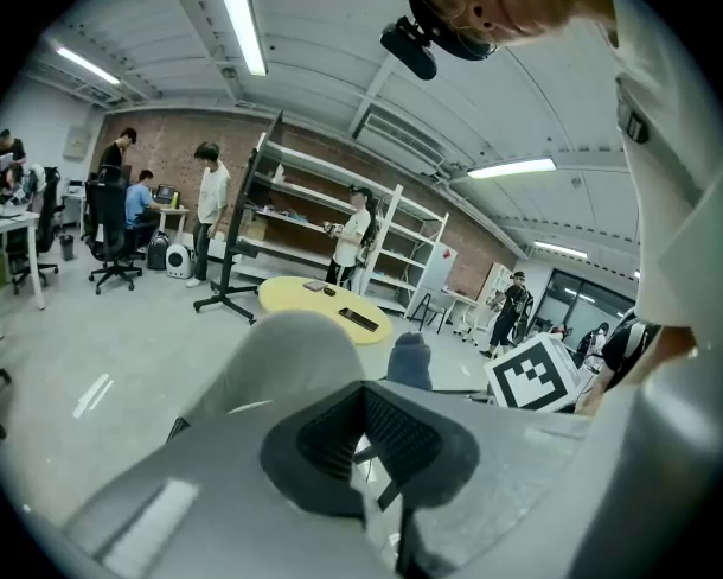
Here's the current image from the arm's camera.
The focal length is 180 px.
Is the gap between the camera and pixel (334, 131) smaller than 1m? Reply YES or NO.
NO
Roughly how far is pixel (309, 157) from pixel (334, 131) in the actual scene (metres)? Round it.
~0.9m
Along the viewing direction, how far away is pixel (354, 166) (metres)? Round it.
~2.7m
